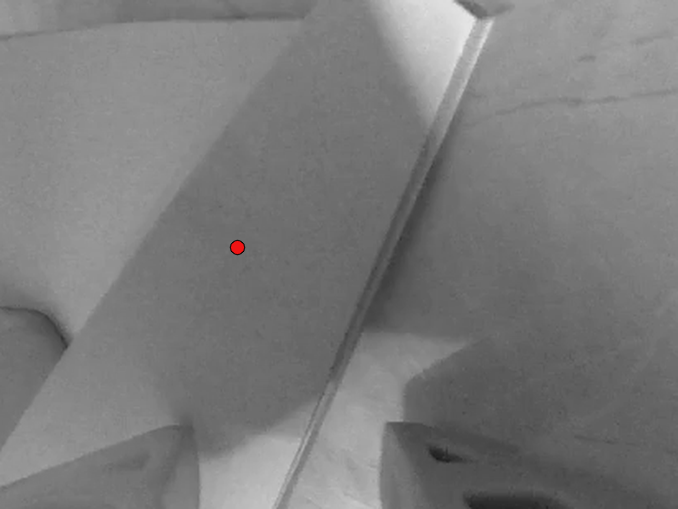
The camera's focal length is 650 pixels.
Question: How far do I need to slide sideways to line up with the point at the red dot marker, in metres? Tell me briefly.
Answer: 0.006 m left.

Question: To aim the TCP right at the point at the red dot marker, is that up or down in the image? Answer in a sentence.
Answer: Camera frame says up.

